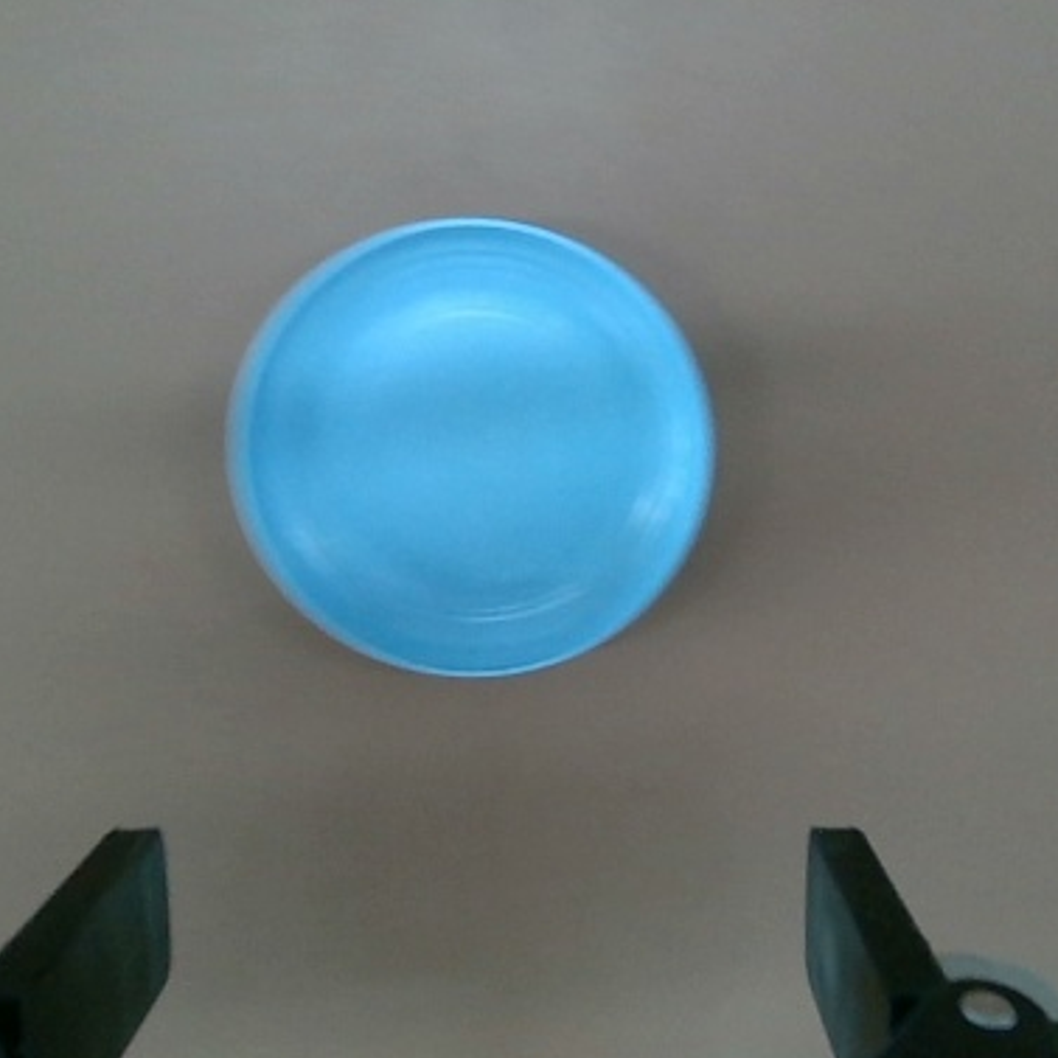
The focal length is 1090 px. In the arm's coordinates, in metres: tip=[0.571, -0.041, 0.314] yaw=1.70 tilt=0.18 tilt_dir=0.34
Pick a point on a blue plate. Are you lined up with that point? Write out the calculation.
Blue plate: at (472, 416)
Going straight down, the gripper lands at: (505, 398)
Offset right in the picture ≈ -0.014 m
Offset up in the picture ≈ -0.008 m
Picture right, in the arm's axes = (cos(yaw), sin(yaw)) = (cos(1.70), sin(1.70)) = (-0.129, 0.992)
Picture up, in the arm's axes = (-sin(yaw), cos(yaw)) = (-0.992, -0.129)
Move = offset right × picture right + offset up × picture up = -0.014 × (-0.129, 0.992) + (-0.008) × (-0.992, -0.129) = (0.010, -0.013) m
Target = tip + move = (0.571, -0.041) + (0.010, -0.013) = (0.581, -0.054) m
Distance to move = √(0.010² + (-0.013)²) = 0.016 m
Lined up (within 0.02 m)? 0.016 < 0.02, so yes
